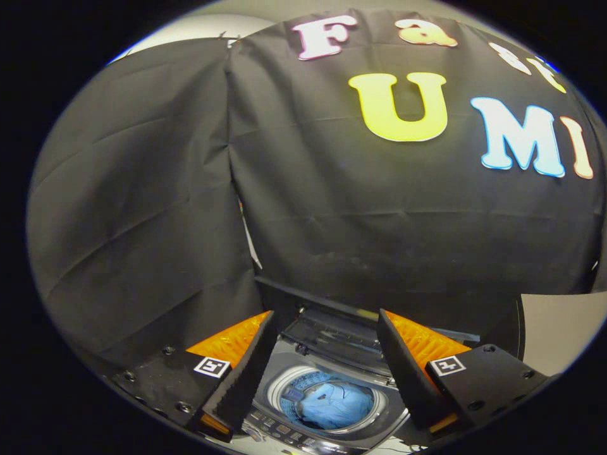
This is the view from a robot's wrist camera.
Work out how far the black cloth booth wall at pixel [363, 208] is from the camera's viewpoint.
70.9 centimetres

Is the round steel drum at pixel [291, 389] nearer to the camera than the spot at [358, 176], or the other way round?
The round steel drum at pixel [291, 389]

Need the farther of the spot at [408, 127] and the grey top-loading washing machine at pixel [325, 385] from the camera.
The spot at [408, 127]

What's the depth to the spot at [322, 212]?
75.1 centimetres

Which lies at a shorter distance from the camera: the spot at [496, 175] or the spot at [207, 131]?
The spot at [496, 175]

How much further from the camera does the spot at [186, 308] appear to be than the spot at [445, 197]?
8.6 centimetres

